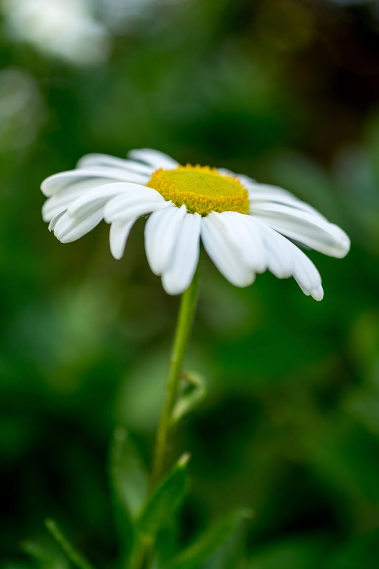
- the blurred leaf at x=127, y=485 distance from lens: 0.176 m
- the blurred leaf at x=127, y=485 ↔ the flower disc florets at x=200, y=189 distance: 0.069 m
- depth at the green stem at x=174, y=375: 0.162 m
